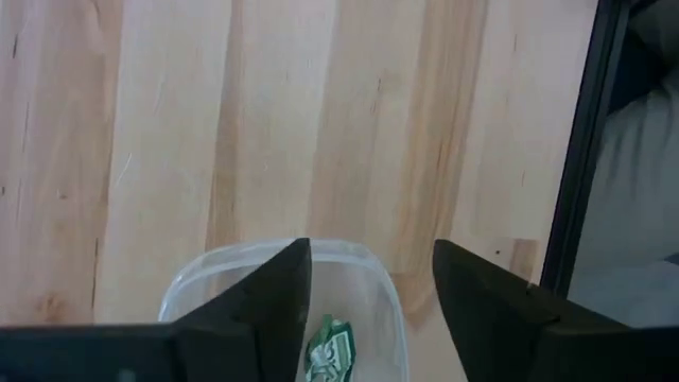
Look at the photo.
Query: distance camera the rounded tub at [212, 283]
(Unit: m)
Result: 0.175 metres
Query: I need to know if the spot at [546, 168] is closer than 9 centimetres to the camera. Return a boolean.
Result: False
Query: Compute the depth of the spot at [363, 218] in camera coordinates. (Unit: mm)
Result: 183 millimetres
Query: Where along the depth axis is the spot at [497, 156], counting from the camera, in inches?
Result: 7.6 inches
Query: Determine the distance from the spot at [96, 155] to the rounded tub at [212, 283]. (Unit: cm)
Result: 8.8 centimetres
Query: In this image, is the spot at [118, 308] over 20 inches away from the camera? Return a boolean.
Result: False
